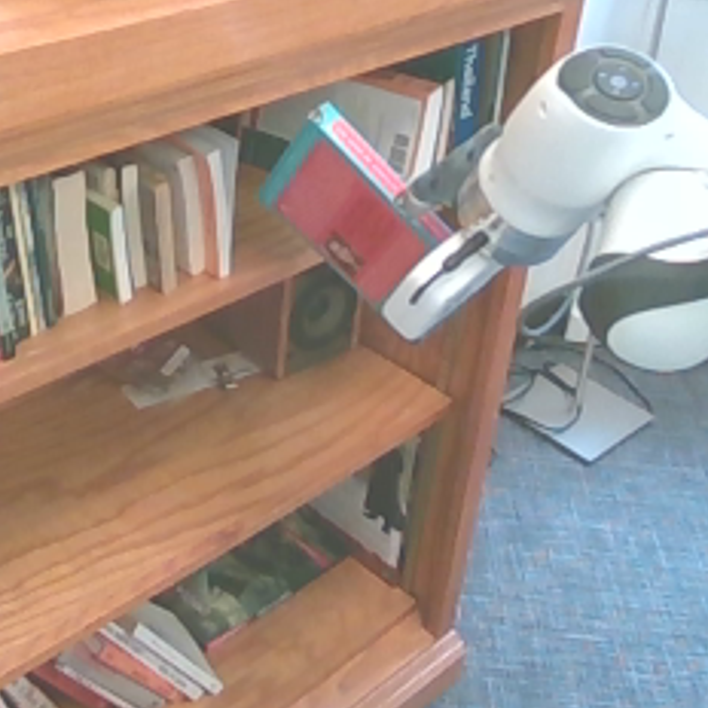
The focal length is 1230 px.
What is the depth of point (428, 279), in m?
0.879
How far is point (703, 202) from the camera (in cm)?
78.3
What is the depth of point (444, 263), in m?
0.880
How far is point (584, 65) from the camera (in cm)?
79.0
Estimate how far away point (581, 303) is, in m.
0.802
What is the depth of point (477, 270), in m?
0.903
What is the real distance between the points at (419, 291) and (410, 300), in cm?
1.8
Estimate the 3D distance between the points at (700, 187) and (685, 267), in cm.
7.3
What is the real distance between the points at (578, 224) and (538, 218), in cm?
3.5
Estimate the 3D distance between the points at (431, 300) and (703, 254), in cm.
20.6
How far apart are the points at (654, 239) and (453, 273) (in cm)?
16.2
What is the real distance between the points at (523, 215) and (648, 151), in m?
0.099
